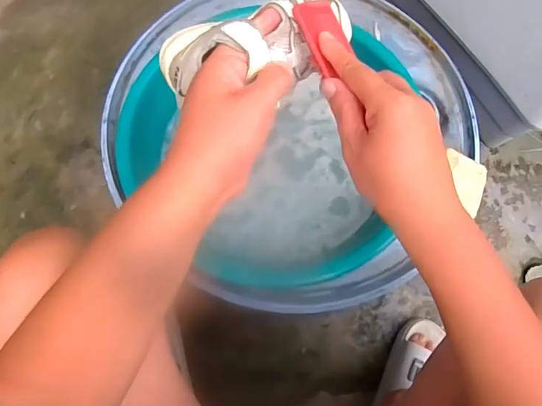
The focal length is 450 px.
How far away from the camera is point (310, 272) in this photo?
54.8 centimetres

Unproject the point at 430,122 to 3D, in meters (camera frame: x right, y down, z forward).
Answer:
(0.113, -0.061, 0.304)

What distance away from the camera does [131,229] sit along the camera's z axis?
0.283 meters

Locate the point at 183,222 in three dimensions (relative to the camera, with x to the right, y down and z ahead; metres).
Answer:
(-0.057, 0.012, 0.292)

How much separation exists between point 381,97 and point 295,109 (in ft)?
0.990

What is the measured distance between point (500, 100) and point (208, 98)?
618mm

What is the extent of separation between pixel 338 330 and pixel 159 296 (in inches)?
21.46

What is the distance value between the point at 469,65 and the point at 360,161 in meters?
0.570

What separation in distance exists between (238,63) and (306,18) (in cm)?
7.5

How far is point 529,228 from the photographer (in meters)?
0.839

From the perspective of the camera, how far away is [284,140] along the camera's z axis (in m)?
0.567

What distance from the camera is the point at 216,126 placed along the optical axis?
0.290m

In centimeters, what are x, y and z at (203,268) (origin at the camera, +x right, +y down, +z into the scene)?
(-8.1, 7.9, 53.4)

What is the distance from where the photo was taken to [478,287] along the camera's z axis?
0.271 metres

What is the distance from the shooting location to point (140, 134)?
49.1 centimetres

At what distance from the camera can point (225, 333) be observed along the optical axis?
76.5cm

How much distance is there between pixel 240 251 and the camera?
0.536 metres
